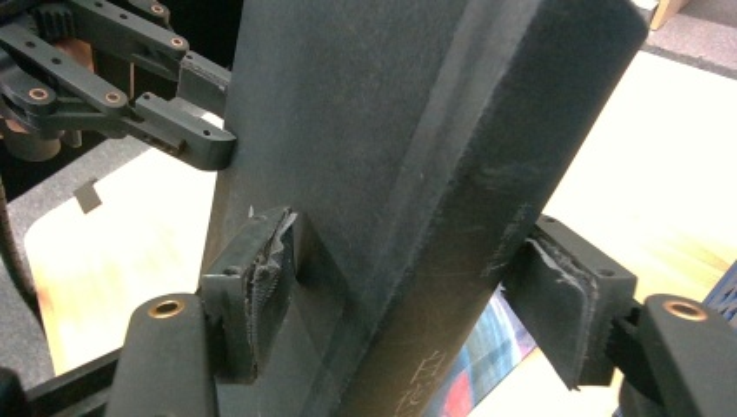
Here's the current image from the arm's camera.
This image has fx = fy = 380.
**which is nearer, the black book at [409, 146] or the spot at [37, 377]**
the black book at [409, 146]

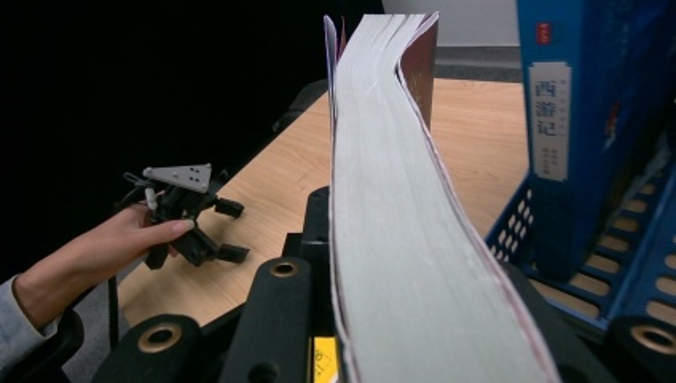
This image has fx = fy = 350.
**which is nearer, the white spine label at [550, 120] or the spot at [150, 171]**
the white spine label at [550, 120]

